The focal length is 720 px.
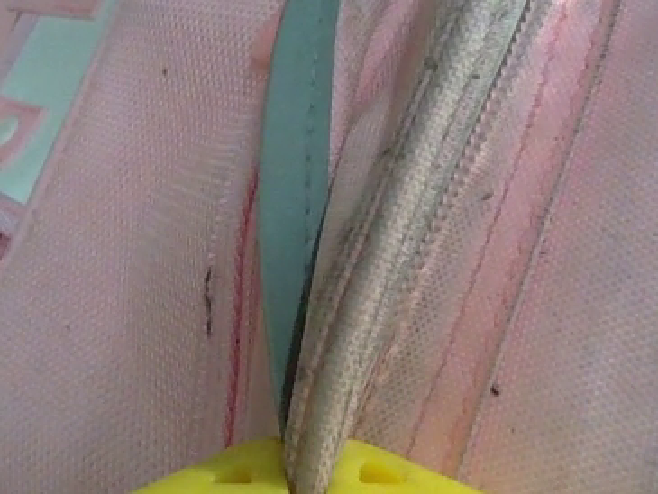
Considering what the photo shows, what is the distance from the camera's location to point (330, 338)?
8.1cm

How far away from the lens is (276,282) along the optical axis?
9.9 centimetres

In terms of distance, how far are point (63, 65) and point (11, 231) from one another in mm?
54

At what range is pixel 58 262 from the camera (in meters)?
0.161

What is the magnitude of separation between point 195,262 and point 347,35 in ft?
0.174

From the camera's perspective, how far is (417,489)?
0.078 m

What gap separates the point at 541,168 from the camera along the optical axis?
0.109 m

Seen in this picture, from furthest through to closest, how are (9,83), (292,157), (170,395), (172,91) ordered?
(9,83), (172,91), (170,395), (292,157)

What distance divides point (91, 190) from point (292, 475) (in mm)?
107

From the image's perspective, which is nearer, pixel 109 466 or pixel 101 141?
pixel 109 466

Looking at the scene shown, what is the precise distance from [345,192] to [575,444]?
4.4cm

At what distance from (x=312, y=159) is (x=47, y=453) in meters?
0.087

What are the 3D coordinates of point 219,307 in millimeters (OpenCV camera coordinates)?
(-20, 11, 129)

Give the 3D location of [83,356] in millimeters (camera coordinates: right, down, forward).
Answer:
(-52, 23, 147)

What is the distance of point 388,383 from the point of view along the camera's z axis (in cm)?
9.9

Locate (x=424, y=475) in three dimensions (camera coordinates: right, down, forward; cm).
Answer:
(1.1, 2.6, 8.2)

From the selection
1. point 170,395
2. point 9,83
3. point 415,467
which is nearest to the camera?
point 415,467

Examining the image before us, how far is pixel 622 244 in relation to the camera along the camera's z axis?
0.102 meters

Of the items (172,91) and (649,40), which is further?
(172,91)

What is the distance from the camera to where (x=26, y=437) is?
0.482 feet

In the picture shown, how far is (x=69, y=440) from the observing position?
141mm

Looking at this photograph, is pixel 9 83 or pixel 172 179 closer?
pixel 172 179
